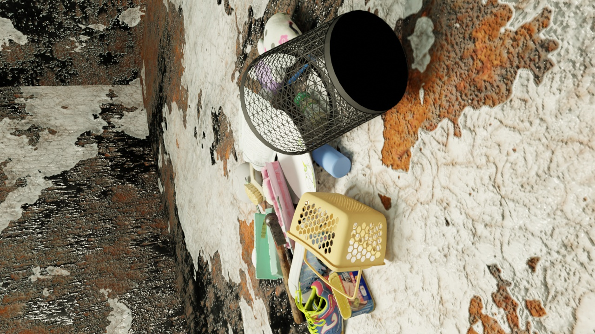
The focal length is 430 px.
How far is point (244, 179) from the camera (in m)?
1.33
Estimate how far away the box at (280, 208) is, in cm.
108.1
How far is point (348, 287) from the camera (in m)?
0.85
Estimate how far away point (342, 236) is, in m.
0.77
